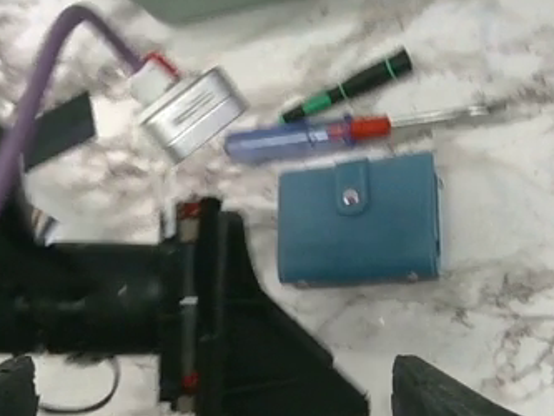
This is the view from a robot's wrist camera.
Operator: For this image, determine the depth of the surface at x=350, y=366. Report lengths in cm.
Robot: 42.0
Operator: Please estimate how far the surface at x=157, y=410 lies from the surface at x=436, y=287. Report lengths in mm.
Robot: 219
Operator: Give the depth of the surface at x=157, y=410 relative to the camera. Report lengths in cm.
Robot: 46.5
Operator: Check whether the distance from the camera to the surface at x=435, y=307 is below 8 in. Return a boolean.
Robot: false
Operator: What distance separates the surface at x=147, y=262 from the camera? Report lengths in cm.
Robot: 29.8
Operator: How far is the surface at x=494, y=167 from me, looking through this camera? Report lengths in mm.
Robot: 425
